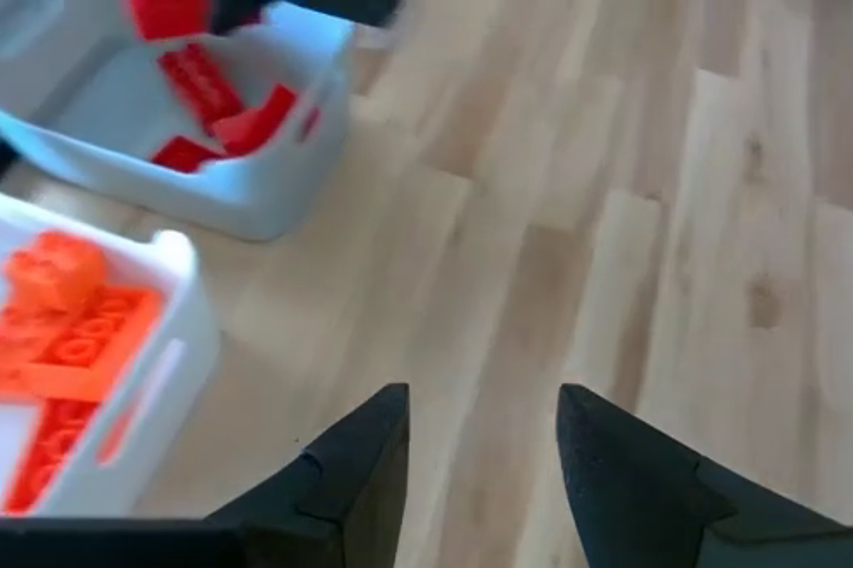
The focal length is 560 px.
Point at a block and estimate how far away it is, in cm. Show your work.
Position in the image: (54, 270)
Edges: (50, 308), (58, 232)
Size in pixels = √((58 - 50)² + (308 - 232)²) = 76 px
True size ≈ 3.8 cm
Depth = focal length · true size / size in pixels = 560 · 3.8 / 76 = 28.0 cm
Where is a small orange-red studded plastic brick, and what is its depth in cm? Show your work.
Position in the image: (75, 370)
Edges: (49, 398), (154, 290)
Size in pixels = √((154 - 49)² + (398 - 290)²) = 151 px
True size ≈ 6.7 cm
Depth = focal length · true size / size in pixels = 560 · 6.7 / 151 = 24.8 cm
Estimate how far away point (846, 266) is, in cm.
35.3
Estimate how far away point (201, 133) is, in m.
0.360
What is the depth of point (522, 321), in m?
0.322
